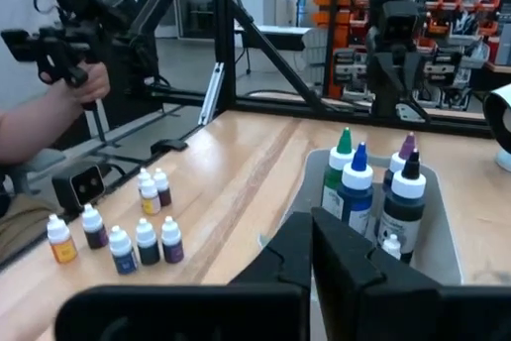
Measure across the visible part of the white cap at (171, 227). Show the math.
True span ≈ 2.7 cm
Endpoints: (171, 216), (171, 245)
Span in pixels = 245 − 216 = 29 px
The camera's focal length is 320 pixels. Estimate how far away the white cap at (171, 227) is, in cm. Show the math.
Depth = focal length × true span ÷ span in pixels = 320 × 2.7 ÷ 29 = 29.8 cm
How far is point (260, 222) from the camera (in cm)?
38.2
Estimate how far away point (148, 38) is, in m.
0.746
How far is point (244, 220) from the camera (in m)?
0.383
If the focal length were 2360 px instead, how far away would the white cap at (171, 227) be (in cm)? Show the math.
Depth = focal length × true span ÷ span in pixels = 2360 × 2.7 ÷ 29 = 219.7 cm
